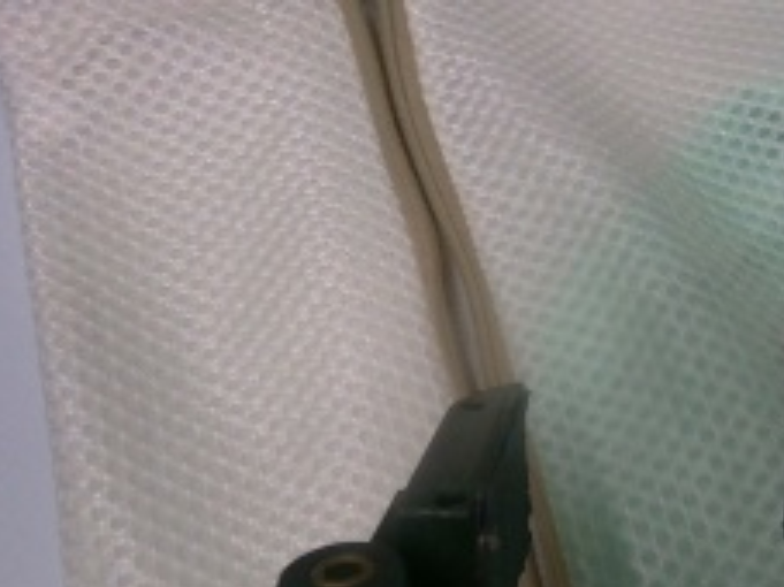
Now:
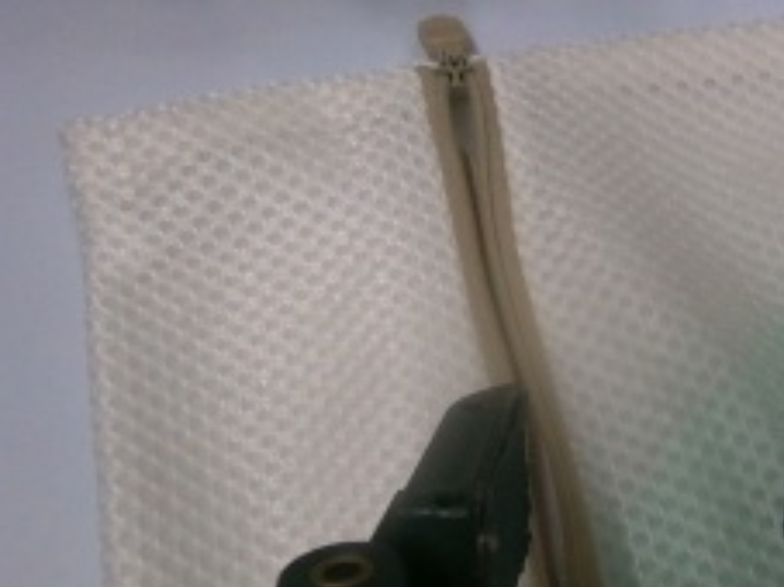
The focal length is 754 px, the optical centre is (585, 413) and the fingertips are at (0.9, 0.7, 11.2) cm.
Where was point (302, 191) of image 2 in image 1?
[217, 56]
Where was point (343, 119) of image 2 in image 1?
out of view
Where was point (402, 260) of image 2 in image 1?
[316, 114]
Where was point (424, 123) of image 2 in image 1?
out of view
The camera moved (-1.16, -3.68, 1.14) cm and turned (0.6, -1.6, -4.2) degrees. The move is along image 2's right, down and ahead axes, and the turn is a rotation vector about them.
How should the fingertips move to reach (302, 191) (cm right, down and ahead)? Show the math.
Same point in image 1: (217, 56)
Lens distortion: small
With the camera's turn undone = (217, 56) rotated by (-0.6, 1.6, 4.2) degrees = (271, 45)
Parallax in y = 45 − 191 = -146 px
Pixels from centre = 45 − 413 = -368 px
Depth = (focal length × move down − pixels from centre × move ahead) / parallax = (754 × (-3.68) − (-368) × 1.14) / (-146) = (-2774.72 − (-419.52)) / (-146) = -2355.2 / (-146) = 16.1 cm
Right of the camera = (x − centre x) × depth / focal length = (302 − 585) × 16.1 / 754 = -6.0 cm
Down from the camera = (y − centre y) × depth / focal length = (191 − 413) × 16.1 / 754 = -4.7 cm
From the fingertips = (right, down, depth) − fingertips = (-6.0, -4.7, 16.1) − (0.9, 0.7, 11.2) = (-6.9, -5.4, 4.9) cm
If I closed now, would that point be between the fingertips? no
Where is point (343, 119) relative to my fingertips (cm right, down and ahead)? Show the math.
Same point in image 1: out of view, so can't triangulate
Depth ≈ 16.4 cm
Right of the camera = (x − centre x) × depth / focal length = (343 − 585) × 16.4 / 754 = -5.3 cm
Down from the camera = (y − centre y) × depth / focal length = (119 − 413) × 16.4 / 754 = -6.4 cm
From the fingertips = (right, down, depth) − fingertips = (-5.3, -6.4, 16.4) − (0.9, 0.7, 11.2) = (-6.2, -7.1, 5.2) cm
If I closed now, would that point be between the fingertips? no
